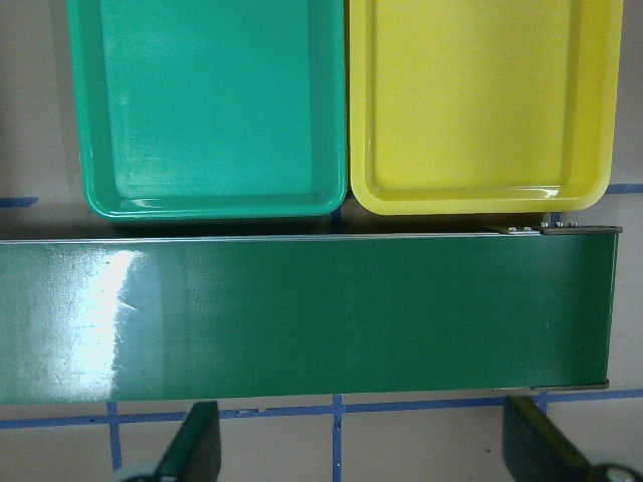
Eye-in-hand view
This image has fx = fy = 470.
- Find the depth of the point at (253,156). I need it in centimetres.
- Roughly 47.0 centimetres
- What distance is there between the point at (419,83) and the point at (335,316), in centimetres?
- Roughly 24.6 centimetres
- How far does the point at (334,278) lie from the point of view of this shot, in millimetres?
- Roughly 423 millimetres
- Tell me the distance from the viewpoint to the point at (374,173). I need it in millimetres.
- Roughly 478 millimetres
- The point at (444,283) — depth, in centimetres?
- Roughly 43.0 centimetres
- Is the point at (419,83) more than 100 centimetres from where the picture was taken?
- Nope
